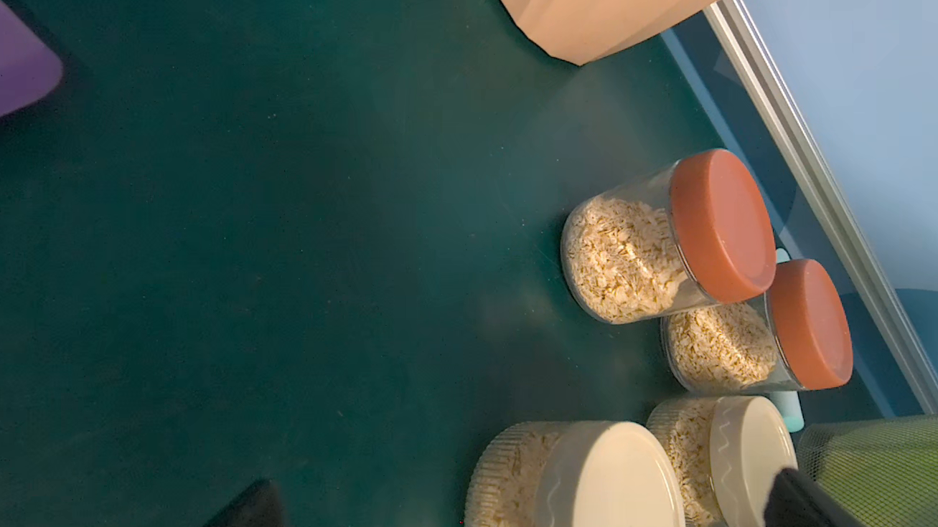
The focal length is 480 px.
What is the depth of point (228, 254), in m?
0.188
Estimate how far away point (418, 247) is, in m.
0.247
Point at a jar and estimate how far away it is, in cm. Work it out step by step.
Position in the image: (668, 244)
Endpoints: (564, 271), (767, 214)
Span in pixels = √((767 − 564)² + (271 − 214)²) = 211 px
Real span ≈ 12.1 cm
Depth = focal length × real span / span in pixels = 480 × 12.1 / 211 = 27.5 cm
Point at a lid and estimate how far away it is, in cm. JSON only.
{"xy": [611, 510], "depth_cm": 18.3}
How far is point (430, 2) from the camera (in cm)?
29.6
